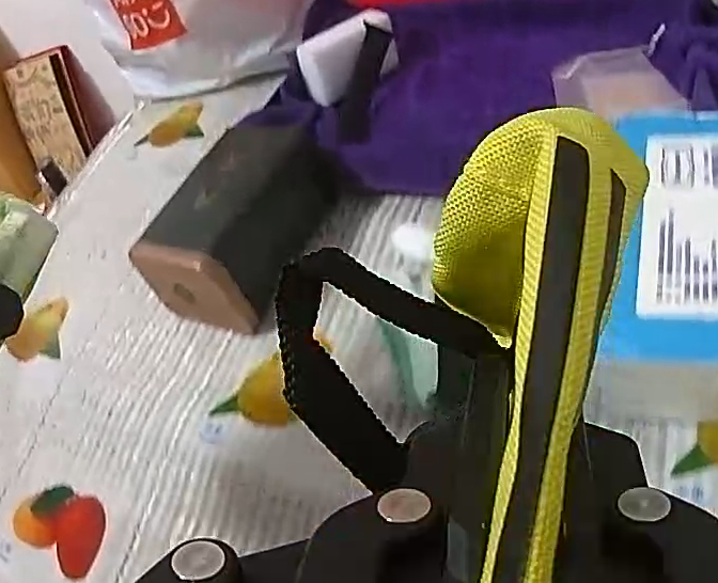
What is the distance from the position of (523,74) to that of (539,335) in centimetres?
44.0

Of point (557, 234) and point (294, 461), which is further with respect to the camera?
point (294, 461)

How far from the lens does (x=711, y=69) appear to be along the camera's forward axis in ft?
1.193

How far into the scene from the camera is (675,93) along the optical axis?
384 millimetres

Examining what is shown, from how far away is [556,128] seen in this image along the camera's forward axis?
3.81 inches

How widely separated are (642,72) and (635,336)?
260 mm

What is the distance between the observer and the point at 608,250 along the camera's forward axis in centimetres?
9.0

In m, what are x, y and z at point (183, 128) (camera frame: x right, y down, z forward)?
(-0.173, -0.148, 0.603)

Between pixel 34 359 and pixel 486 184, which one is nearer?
pixel 486 184

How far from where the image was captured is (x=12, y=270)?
0.223 meters

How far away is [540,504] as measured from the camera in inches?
2.98

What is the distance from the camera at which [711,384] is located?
23.7 centimetres

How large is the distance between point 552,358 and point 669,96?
0.376 m

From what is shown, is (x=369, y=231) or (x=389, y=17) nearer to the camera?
(x=369, y=231)

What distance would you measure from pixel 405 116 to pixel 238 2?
198 millimetres

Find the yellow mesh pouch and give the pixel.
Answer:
(521, 391)

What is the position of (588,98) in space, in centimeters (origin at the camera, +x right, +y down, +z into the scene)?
(15.4, -13.2, 41.6)

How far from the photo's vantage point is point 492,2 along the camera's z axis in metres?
0.510
